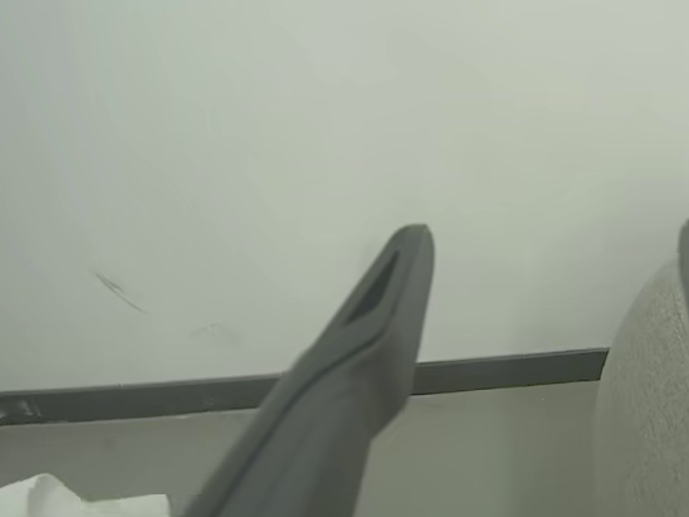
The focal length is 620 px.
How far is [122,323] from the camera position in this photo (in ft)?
2.755

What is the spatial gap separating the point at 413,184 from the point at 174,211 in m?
0.258

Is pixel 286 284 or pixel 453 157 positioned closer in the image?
pixel 453 157

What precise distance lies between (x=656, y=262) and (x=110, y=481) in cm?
69.0

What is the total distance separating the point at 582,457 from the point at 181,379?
51.6 centimetres

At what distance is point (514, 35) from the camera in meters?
0.570

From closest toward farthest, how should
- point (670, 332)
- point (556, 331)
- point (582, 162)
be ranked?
point (670, 332)
point (582, 162)
point (556, 331)

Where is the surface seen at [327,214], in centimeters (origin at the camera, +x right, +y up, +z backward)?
(-1.5, 4.9, -71.1)

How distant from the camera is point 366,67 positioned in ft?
2.021

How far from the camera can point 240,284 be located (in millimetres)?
781

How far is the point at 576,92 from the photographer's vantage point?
0.586 m

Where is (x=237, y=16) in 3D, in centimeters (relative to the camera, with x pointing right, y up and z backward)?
(-9.2, 22.0, -61.7)

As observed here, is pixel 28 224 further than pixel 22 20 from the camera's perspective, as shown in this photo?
Yes

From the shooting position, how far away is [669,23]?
1.747ft

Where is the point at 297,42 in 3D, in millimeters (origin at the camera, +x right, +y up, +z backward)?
(-40, 202, -618)

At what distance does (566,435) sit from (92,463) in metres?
0.572

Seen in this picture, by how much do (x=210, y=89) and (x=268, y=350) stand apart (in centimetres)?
32.7

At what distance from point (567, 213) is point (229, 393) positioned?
49.5cm

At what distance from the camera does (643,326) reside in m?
0.365

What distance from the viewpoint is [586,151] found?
2.019ft

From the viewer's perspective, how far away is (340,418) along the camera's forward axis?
0.265ft

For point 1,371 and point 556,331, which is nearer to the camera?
point 556,331

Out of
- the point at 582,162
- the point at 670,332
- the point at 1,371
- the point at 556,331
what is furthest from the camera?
the point at 1,371
